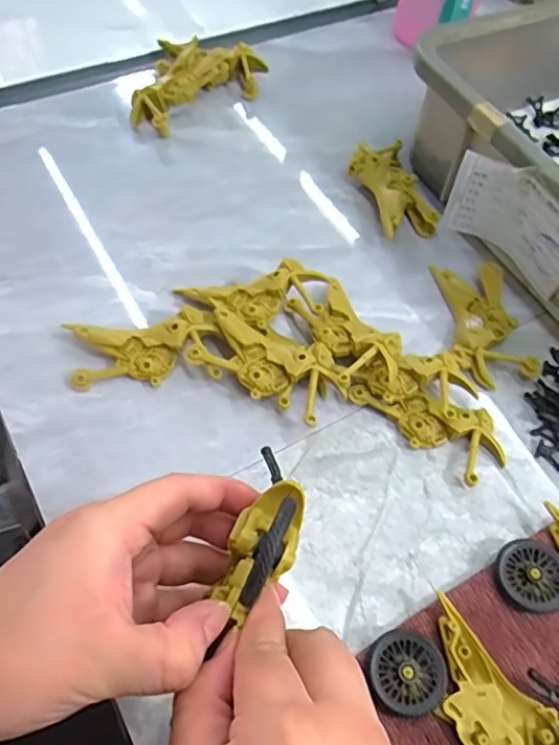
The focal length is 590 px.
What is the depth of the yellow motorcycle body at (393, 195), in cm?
47.3
